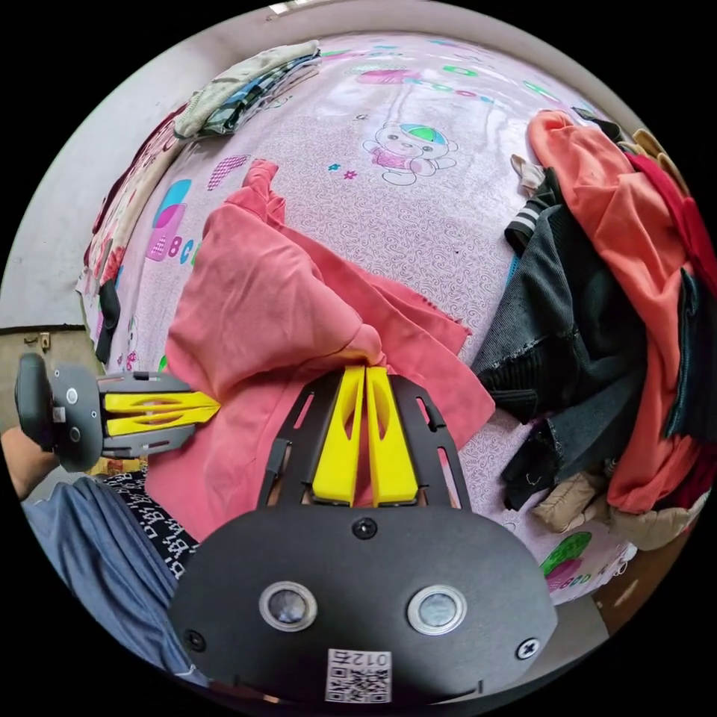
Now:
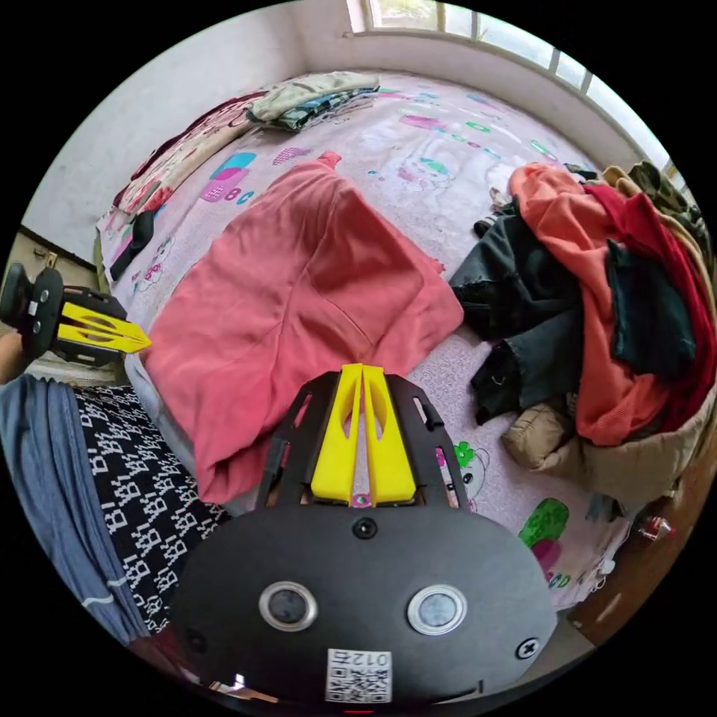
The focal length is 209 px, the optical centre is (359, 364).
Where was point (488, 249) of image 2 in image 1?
[536, 287]
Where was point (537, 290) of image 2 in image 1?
[596, 343]
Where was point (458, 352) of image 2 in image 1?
[489, 443]
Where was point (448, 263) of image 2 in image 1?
[475, 314]
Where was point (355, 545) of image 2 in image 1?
on the gripper
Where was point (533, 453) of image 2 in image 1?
[558, 523]
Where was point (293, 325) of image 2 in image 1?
hidden
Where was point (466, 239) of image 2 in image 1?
[497, 261]
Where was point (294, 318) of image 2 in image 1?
hidden
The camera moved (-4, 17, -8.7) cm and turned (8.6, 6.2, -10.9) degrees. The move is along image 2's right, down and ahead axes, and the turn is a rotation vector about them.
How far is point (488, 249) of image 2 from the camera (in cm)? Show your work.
Match in image 1: (536, 287)
Lens distortion: too large to triangulate
Depth ≈ 27.8 cm
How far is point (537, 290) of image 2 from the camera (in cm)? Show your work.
Match in image 1: (596, 343)
Lens distortion: too large to triangulate
Depth ≈ 25.5 cm
